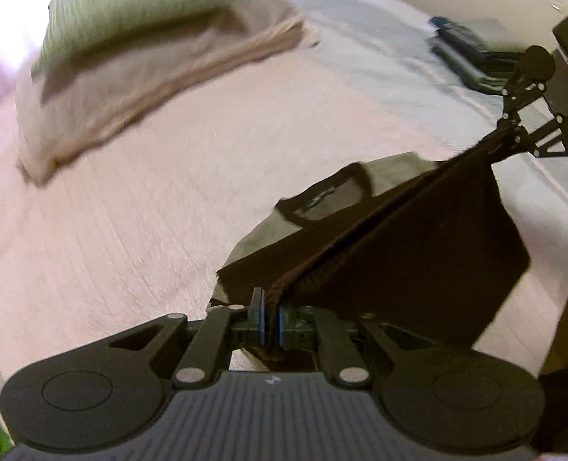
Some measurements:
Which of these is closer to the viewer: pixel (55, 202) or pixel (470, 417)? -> pixel (470, 417)
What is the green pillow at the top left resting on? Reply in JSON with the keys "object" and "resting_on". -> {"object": "green pillow", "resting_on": "beige pillow"}
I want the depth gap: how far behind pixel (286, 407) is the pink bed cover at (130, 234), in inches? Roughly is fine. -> approximately 13 inches
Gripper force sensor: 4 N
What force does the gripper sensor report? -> The gripper sensor reports a force of 4 N.
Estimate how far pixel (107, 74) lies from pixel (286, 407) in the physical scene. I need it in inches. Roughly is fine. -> approximately 22 inches
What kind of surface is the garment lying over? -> It is lying over a bed with a pale pink cover.
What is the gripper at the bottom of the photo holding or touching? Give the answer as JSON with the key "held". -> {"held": "dark brown part of a garment"}
